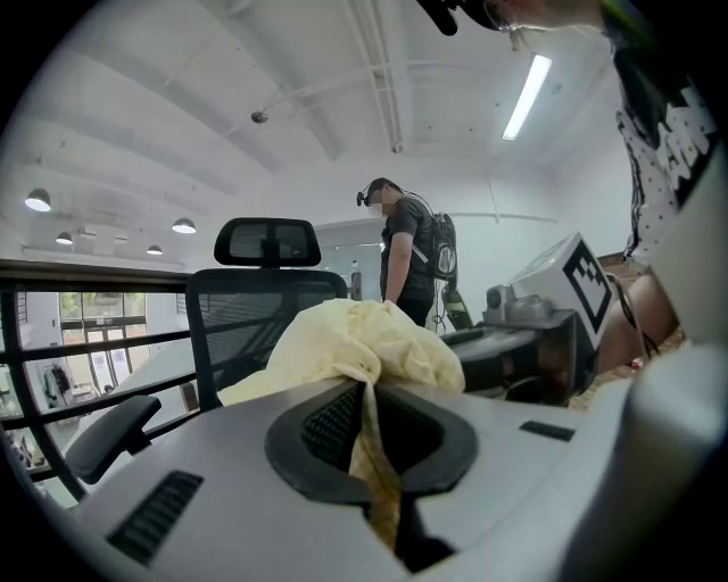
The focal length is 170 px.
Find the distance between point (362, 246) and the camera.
4.16 metres
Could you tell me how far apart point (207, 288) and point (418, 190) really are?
2.95 metres
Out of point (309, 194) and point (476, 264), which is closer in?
point (476, 264)
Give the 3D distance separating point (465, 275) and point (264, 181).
4.61 metres
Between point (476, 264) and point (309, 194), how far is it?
3.18 metres
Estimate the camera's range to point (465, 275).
2.36 metres
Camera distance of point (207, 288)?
0.44 metres
